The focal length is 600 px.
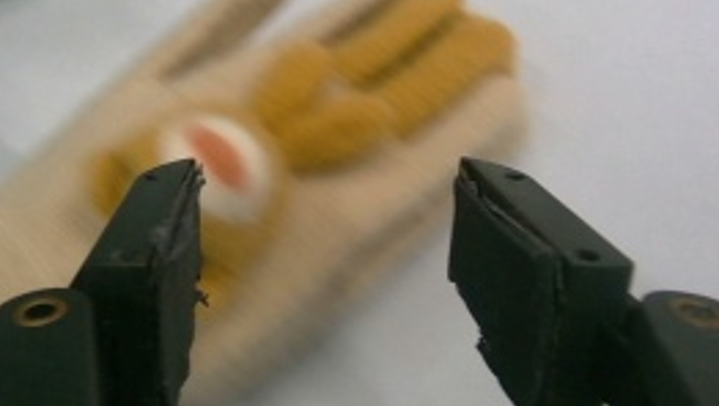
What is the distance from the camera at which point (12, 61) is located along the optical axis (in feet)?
0.691

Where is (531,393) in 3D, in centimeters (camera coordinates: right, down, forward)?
(2.1, 2.4, 8.1)

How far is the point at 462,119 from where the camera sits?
0.190 metres

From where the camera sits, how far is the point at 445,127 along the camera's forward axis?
187 mm

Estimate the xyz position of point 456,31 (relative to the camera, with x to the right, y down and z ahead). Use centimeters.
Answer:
(3.2, -5.7, 20.2)

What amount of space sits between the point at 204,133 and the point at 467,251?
75 millimetres

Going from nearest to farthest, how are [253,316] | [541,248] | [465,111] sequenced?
[541,248]
[253,316]
[465,111]

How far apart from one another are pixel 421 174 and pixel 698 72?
0.377ft

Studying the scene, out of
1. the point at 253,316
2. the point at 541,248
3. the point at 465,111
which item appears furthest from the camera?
the point at 465,111

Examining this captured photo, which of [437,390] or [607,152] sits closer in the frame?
[437,390]

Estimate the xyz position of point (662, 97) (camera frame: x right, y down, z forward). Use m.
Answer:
(0.101, -0.036, 0.215)

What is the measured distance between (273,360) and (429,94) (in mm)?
92

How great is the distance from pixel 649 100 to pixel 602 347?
16.1 centimetres

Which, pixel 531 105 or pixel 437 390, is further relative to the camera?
pixel 531 105

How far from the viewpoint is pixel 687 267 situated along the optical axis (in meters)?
0.180

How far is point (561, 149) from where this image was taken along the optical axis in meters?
0.200

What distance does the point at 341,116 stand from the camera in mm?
170

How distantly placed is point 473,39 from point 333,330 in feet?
0.343

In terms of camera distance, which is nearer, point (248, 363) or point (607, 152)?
point (248, 363)

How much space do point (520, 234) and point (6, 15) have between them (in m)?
0.230

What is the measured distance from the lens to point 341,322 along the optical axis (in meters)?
0.168

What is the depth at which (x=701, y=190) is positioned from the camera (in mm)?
195

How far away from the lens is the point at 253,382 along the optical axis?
0.158 m
